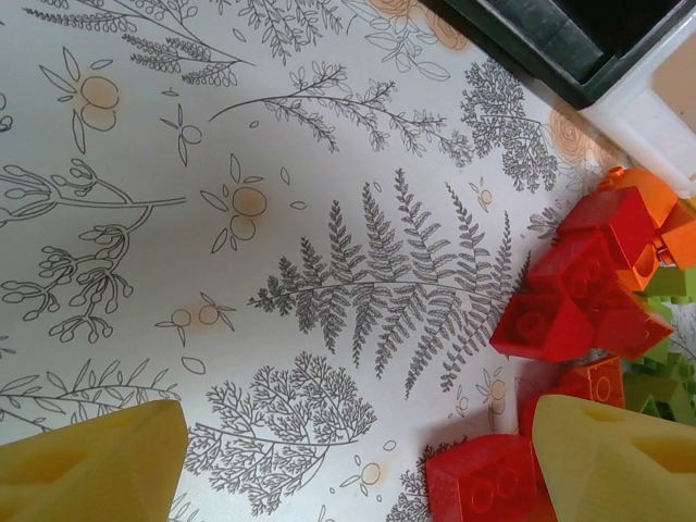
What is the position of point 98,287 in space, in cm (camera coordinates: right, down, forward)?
(-7.9, 0.8, 13.1)

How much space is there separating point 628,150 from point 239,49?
224 mm

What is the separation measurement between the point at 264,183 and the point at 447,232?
0.093 metres

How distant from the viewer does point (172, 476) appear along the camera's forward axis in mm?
89

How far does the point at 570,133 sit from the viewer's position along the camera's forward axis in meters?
0.262

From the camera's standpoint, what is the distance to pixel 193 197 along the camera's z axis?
0.147 metres

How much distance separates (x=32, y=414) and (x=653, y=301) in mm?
326

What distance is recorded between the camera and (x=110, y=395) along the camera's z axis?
0.131 meters

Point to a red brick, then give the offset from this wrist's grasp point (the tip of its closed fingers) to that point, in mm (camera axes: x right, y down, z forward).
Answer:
[484,479], offset (55, 58, 85)

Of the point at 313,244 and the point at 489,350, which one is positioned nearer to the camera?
the point at 313,244

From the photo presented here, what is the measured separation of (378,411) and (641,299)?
195 mm

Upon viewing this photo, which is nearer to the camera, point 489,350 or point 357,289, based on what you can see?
point 357,289

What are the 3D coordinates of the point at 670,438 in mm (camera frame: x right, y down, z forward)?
(53, 30, 70)

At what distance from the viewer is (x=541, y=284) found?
0.720 feet

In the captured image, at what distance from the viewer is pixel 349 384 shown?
0.571 ft

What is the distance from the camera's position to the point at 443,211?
0.205 metres

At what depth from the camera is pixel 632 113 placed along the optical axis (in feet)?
0.742

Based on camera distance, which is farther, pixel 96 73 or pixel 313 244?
pixel 313 244
